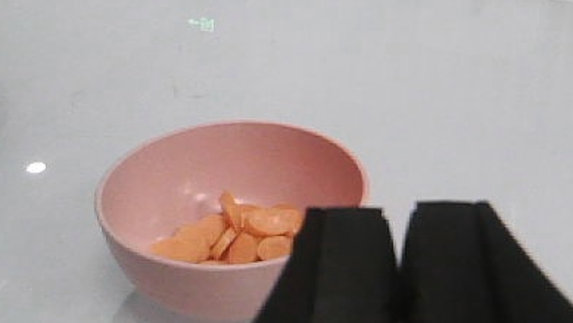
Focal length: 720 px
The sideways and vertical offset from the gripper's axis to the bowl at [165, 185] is 128 millimeters to the left and 141 millimeters down.
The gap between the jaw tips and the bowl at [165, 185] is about 326 millimeters.
